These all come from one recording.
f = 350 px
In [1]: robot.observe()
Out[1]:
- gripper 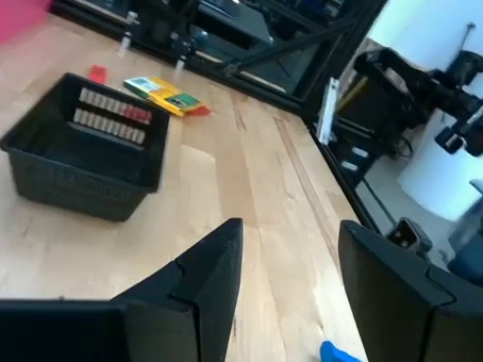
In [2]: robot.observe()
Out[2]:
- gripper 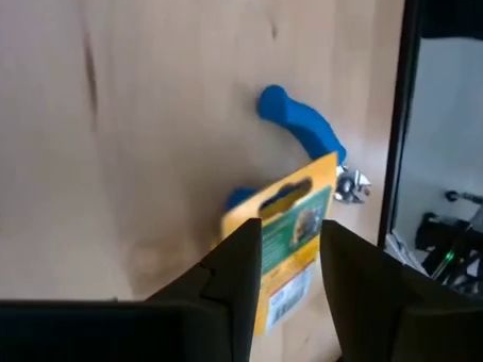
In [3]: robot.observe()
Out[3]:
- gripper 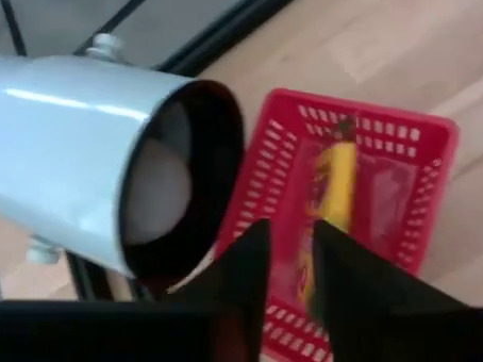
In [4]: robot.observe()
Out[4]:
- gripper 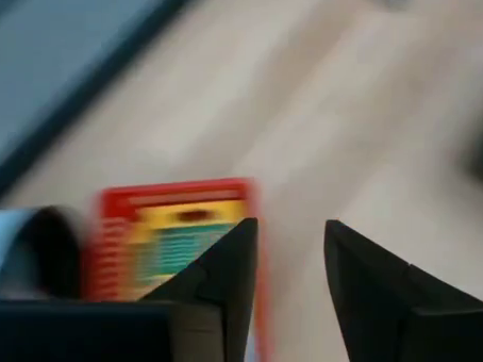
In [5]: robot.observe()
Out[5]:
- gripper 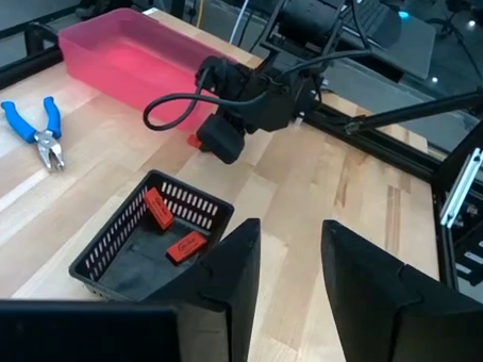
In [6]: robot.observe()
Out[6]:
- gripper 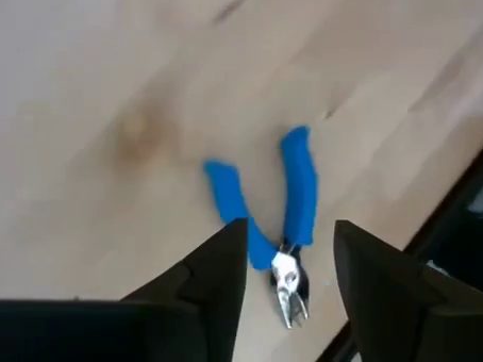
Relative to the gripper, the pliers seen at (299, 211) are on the right.
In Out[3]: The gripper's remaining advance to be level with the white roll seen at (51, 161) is 3.9 cm.
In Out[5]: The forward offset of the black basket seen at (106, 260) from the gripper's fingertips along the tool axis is 21.6 cm.
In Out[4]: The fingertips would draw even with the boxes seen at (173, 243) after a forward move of 11.9 cm.
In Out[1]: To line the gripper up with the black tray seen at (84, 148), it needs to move 19.3 cm to the left.
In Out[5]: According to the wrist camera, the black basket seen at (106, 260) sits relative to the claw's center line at 15.7 cm down.
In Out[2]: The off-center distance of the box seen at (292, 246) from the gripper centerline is 0.6 cm to the right.
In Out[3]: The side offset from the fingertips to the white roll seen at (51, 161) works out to 9.6 cm to the left.
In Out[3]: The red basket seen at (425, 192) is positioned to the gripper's right.
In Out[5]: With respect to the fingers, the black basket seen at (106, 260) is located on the left.
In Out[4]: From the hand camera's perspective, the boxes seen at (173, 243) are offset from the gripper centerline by 7.6 cm down.
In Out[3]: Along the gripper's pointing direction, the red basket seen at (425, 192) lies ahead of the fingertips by 8.6 cm.
